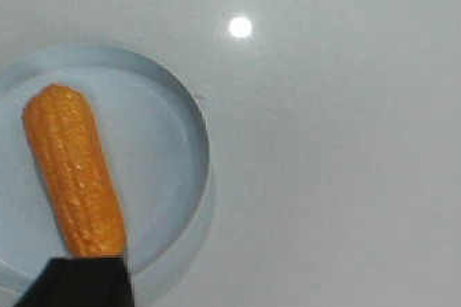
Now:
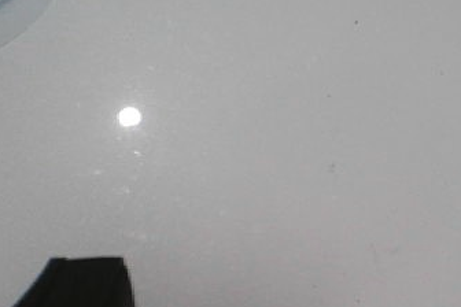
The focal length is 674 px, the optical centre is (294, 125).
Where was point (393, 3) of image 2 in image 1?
out of view
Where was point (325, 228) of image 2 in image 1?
out of view
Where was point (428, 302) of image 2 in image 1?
out of view
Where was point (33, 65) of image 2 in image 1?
out of view
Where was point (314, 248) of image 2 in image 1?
out of view
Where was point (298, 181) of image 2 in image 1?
out of view
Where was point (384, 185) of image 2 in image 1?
out of view
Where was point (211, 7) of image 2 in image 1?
out of view
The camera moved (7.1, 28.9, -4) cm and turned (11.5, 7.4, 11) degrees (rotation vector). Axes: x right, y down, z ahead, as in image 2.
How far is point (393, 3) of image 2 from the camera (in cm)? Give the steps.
In image 1: out of view, so can't triangulate
Estimated depth ≈ 47.8 cm
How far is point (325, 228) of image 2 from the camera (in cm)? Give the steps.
In image 1: out of view, so can't triangulate
Estimated depth ≈ 38.5 cm
